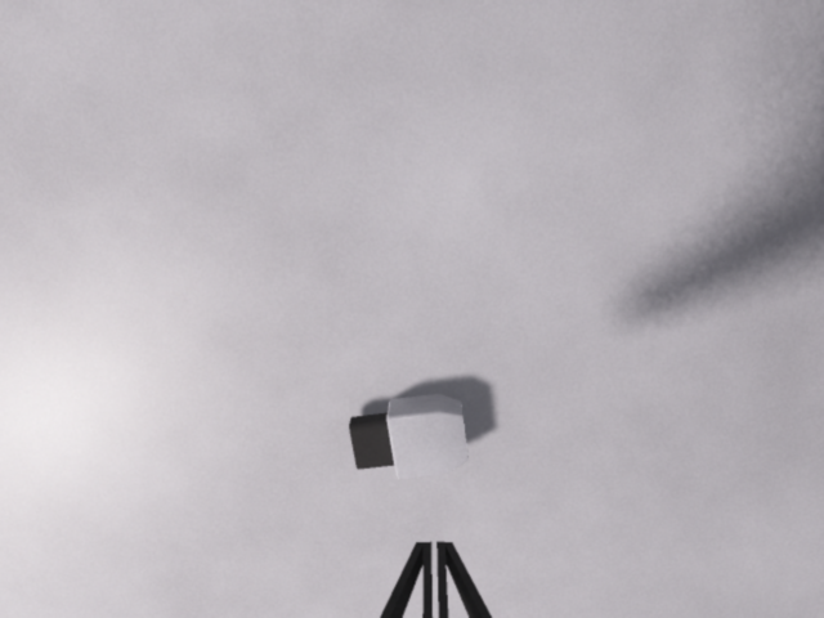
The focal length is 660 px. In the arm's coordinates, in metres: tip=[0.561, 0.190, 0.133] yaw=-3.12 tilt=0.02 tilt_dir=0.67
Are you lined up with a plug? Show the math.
Plug: at (412, 437)
Where the gripper would land: (434, 432)
Error right in the picture ≈ -0.005 m
Error up in the picture ≈ -0.001 m
Picture right, in the arm's axes = (cos(yaw), sin(yaw)) = (cos(-3.12), sin(-3.12)) = (-1.000, -0.022)
Picture up, in the arm's axes = (-sin(yaw), cos(yaw)) = (0.022, -1.000)
Move = error right × picture right + error up × picture up = -0.005 × (-1.000, -0.022) + (-0.001) × (0.022, -1.000) = (0.005, 0.001) m
New position = tip + move = (0.561, 0.190) + (0.005, 0.001) = (0.566, 0.191) m
Length of the move = √(0.005² + 0.001²) = 0.005 m
Lined up (within 0.02 m)? 0.005 < 0.02, so yes
